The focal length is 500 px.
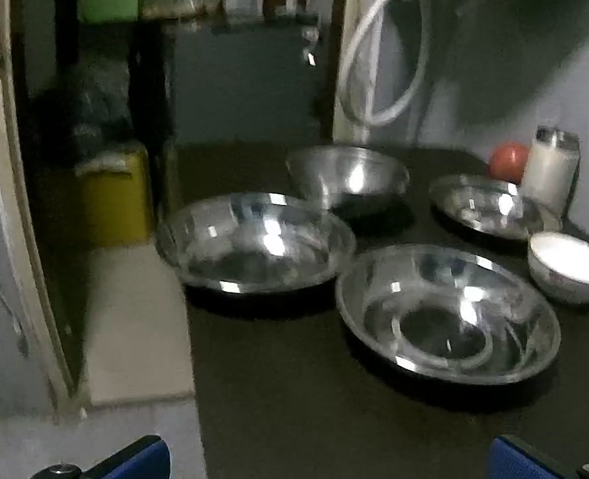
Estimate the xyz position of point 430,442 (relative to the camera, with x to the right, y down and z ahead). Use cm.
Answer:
(7.8, 11.7, 26.2)

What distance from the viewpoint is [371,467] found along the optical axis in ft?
0.807

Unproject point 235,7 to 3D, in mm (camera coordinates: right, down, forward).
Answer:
(-265, -1002, 1961)

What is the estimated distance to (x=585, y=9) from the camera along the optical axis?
516 mm

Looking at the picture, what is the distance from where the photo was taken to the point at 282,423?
274 millimetres

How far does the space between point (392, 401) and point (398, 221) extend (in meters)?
0.270

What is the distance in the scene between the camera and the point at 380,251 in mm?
406

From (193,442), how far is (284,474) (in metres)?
0.992

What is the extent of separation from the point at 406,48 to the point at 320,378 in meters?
0.826

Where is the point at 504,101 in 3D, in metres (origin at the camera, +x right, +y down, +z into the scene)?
(0.324, -0.228, 0.716)

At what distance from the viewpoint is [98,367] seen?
52.15 inches

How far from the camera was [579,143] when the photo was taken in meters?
0.559

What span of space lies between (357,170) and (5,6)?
77.8 centimetres

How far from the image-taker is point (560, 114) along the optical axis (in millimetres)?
595

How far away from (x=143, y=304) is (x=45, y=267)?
536mm

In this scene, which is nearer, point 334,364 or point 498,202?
point 334,364

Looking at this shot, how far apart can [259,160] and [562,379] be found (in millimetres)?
483

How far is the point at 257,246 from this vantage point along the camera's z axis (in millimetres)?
447

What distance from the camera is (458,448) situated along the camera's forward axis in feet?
0.845

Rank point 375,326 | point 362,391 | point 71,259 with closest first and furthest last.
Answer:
point 362,391 → point 375,326 → point 71,259

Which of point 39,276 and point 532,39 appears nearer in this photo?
point 532,39

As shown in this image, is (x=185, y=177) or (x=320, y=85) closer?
(x=185, y=177)

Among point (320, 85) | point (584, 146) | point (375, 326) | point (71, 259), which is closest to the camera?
point (375, 326)
